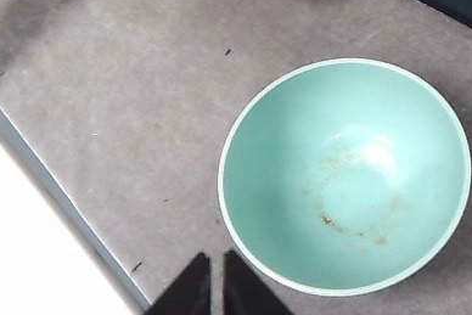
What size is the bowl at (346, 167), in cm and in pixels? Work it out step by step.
Real size ~ 11.3 cm
Edges: (219, 176), (470, 176)
Apparent size = 470 - 219 = 251 px
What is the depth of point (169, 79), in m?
0.394
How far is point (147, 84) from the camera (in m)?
0.400
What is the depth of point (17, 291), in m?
0.374
